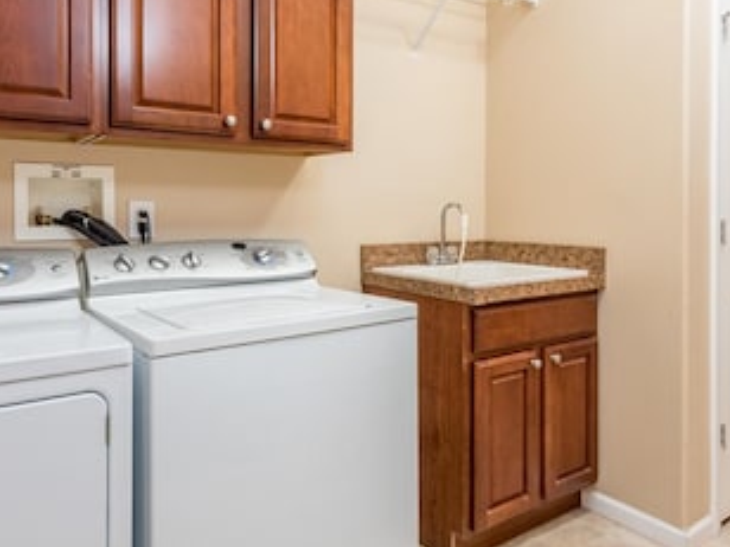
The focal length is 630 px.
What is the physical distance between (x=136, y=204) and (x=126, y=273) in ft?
0.91

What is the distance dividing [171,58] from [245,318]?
2.40 feet

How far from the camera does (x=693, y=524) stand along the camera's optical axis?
7.08 ft

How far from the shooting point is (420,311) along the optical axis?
7.11 feet

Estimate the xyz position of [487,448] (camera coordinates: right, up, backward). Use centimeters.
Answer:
(40, -56, -205)

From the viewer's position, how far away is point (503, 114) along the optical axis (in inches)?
106

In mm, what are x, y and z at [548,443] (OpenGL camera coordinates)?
(651, -591, -2223)

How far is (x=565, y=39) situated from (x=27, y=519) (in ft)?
7.55

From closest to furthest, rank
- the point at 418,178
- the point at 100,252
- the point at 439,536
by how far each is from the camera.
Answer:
1. the point at 100,252
2. the point at 439,536
3. the point at 418,178

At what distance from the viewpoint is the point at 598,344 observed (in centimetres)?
235

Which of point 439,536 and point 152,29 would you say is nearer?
point 152,29

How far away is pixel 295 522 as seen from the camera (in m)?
1.48

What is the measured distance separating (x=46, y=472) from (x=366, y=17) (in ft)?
6.18

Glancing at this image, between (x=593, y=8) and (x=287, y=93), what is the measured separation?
4.18 ft

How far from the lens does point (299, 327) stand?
1461mm

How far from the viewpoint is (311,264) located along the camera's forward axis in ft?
7.00

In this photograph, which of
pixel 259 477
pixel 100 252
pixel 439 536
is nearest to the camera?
pixel 259 477

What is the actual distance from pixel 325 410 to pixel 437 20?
180 cm

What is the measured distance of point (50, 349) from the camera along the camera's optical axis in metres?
1.25

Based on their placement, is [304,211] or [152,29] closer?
[152,29]

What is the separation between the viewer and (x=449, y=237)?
2700 millimetres

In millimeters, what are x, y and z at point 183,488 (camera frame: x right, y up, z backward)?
(-363, -431, -1333)

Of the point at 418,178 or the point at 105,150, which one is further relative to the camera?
the point at 418,178
